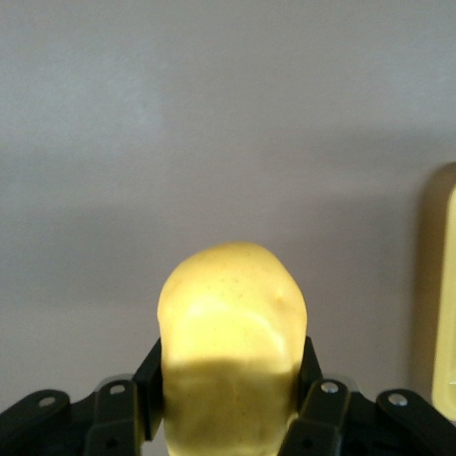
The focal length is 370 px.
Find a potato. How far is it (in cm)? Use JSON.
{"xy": [232, 317], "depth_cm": 13.1}
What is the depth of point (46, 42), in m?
0.302
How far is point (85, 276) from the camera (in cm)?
35.8
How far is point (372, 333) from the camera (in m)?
0.370
